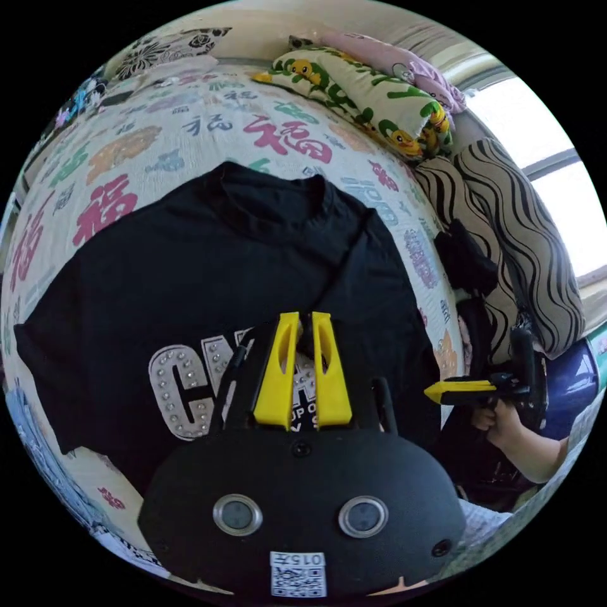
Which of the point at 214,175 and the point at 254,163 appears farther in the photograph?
the point at 254,163

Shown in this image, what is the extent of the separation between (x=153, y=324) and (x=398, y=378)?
1.200ft

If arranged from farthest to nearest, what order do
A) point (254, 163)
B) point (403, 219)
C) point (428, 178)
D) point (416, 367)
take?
point (428, 178), point (403, 219), point (416, 367), point (254, 163)

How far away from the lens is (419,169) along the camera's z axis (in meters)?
0.58

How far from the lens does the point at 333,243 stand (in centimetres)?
25.4

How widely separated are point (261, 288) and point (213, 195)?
0.477 feet

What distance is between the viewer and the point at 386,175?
0.45 m

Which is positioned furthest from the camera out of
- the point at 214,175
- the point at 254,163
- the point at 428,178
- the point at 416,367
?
the point at 428,178

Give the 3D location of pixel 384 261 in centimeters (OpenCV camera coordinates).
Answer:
(14.5, -9.2, 30.5)

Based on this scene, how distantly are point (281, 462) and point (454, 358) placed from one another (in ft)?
1.97

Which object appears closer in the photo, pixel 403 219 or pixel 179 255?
pixel 179 255

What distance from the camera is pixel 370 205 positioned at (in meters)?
0.34

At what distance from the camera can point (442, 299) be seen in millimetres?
428

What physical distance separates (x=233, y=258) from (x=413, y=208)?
600 mm

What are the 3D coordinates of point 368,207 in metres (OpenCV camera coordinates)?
(0.136, -0.227, 0.337)

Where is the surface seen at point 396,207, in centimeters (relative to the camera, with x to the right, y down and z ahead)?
(25.0, -28.8, 40.7)

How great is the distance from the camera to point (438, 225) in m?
0.59

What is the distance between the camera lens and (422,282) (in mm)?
377

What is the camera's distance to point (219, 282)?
0.18 metres

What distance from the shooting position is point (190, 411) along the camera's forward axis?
0.490 feet

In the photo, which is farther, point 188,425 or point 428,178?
point 428,178

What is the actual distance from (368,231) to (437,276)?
1.044 ft

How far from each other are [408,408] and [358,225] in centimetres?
35.6
